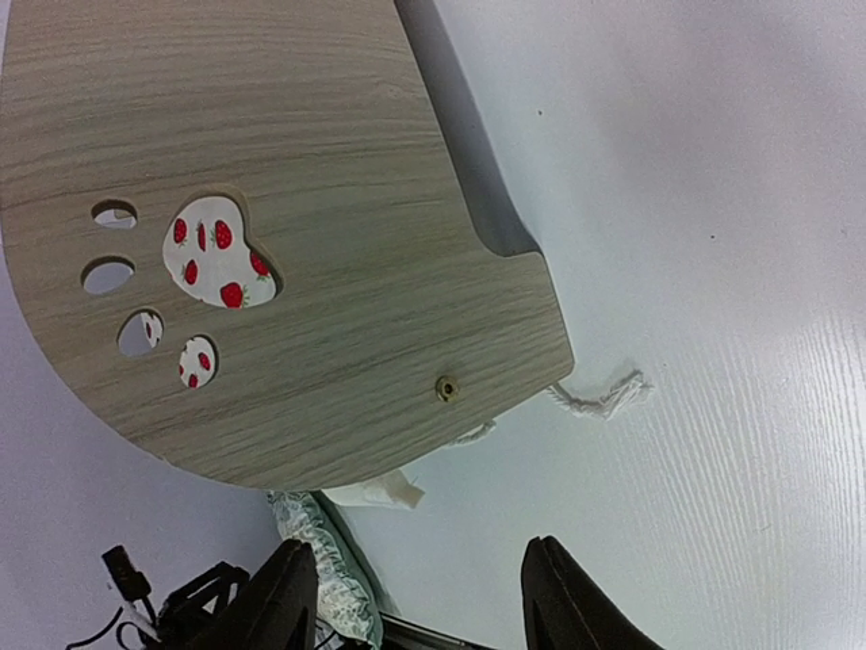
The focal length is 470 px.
The vertical component of the rounded paw-print headboard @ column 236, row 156's offset from the gripper axis, in the wrist image, is 7.4 cm up.
Compared with the jaws, the rounded paw-print headboard is off to the left.
